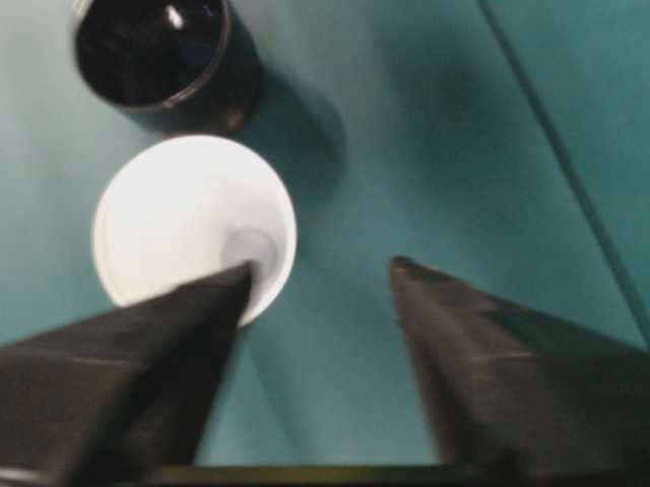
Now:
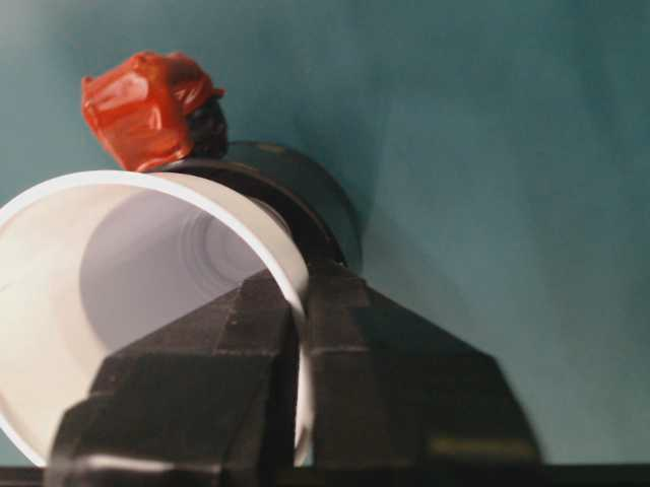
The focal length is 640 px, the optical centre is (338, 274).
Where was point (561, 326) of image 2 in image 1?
[409, 127]
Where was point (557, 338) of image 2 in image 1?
[407, 136]
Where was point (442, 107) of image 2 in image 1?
out of view
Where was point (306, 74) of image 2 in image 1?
out of view
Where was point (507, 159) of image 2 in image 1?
[356, 20]
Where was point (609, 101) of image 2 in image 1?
out of view
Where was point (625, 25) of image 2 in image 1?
out of view
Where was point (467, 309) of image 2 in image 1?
[340, 122]
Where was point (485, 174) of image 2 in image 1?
[343, 30]
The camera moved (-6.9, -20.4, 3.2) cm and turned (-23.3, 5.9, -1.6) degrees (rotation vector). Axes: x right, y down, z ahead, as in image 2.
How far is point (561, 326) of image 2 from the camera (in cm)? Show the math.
Same point in image 1: (409, 127)
Lens distortion: small
Without the rotation = (409, 127) rotated by (23.3, -5.9, 1.6) degrees = (359, -191)
Shift in y = -191 - 326 = -517 px
Pixels from centre = -191 - 274 = -465 px
Depth = (focal length × move down - pixels from centre × move ahead) / shift = (640 × (-20.4) - (-465) × 3.2) / (-517) = (-13056 - (-1488)) / (-517) = -11568 / (-517) = 22.4 cm
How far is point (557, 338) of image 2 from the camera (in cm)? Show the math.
Same point in image 1: (407, 136)
Lens distortion: small
Without the rotation = (407, 136) rotated by (23.3, -5.9, 1.6) degrees = (356, -178)
Shift in y = -178 - 338 = -516 px
Pixels from centre = -178 - 274 = -452 px
Depth = (focal length × move down - pixels from centre × move ahead) / shift = (640 × (-20.4) - (-452) × 3.2) / (-516) = (-13056 - (-1446.4)) / (-516) = -11609.6 / (-516) = 22.5 cm
